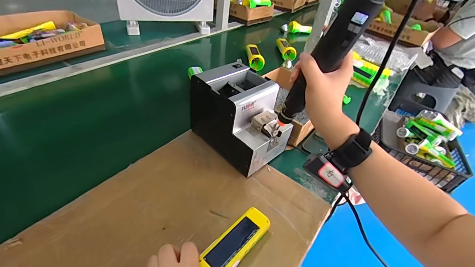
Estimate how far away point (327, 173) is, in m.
0.358
